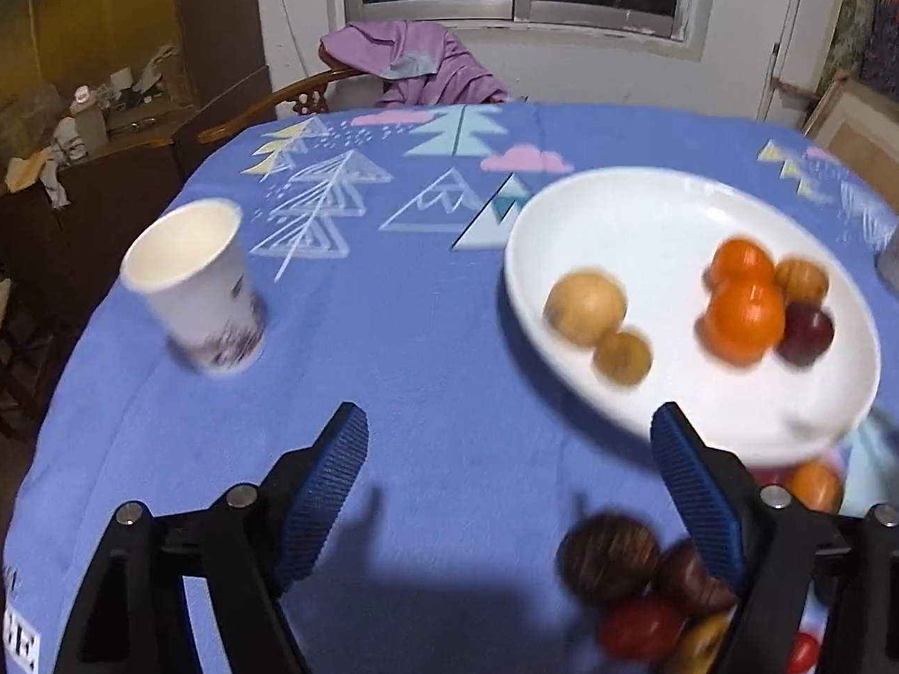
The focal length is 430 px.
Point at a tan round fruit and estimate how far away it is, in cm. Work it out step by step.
Position in the image: (586, 305)
Opposite edges: (559, 280), (611, 332)
Size in pixels = √((611 - 559)² + (332 - 280)²) = 74 px
True size ≈ 3.8 cm
Depth = focal length · true size / size in pixels = 430 · 3.8 / 74 = 22.1 cm
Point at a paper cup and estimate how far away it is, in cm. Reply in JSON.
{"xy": [196, 289], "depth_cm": 16.6}
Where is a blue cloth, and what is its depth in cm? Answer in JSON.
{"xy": [434, 622], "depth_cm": 13.6}
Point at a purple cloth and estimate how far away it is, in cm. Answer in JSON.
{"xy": [422, 60], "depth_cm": 87.5}
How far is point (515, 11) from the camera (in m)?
1.15
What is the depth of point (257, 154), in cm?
40.8
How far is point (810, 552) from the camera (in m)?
0.05
